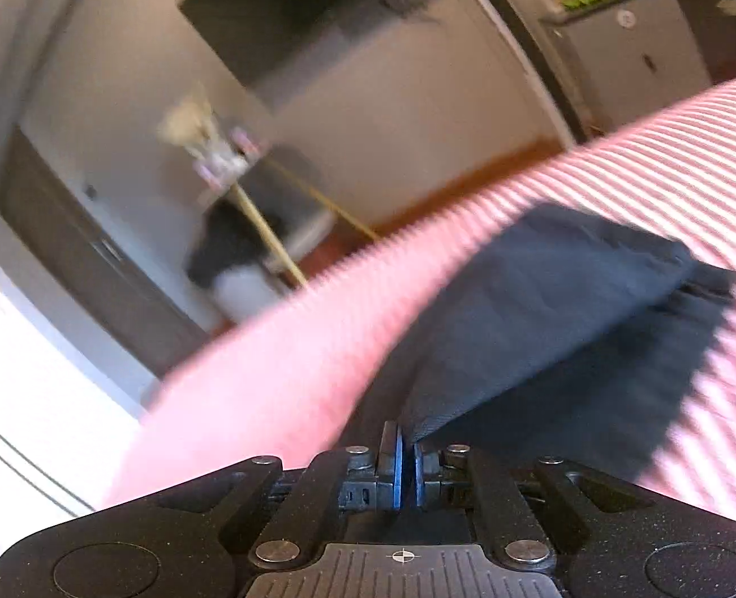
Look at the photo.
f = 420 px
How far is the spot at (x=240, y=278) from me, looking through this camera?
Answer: Roughly 6.6 feet from the viewpoint.
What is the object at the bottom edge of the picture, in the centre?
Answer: A black two-jawed gripper
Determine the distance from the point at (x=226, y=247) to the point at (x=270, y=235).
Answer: Looks like 1.2 feet.
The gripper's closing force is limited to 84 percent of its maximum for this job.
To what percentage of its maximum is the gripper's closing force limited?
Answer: The closing force is limited to 84 percent of its maximum.
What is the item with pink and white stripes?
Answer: It is a striped fabric cover spread over a broad surface.
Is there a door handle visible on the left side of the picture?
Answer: Yes, a door handle is visible on the left side.
